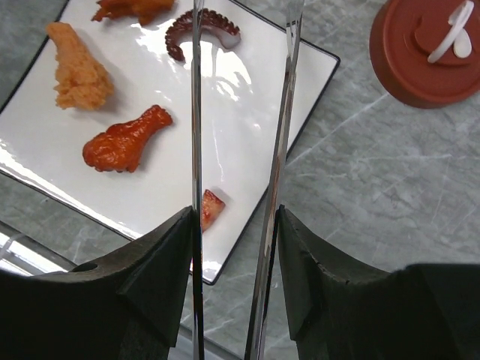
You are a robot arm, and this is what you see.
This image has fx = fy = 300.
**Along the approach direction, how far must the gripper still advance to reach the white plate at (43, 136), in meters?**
0.093

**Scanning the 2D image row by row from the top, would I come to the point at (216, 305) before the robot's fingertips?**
no

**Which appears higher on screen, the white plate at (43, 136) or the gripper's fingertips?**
the white plate at (43, 136)

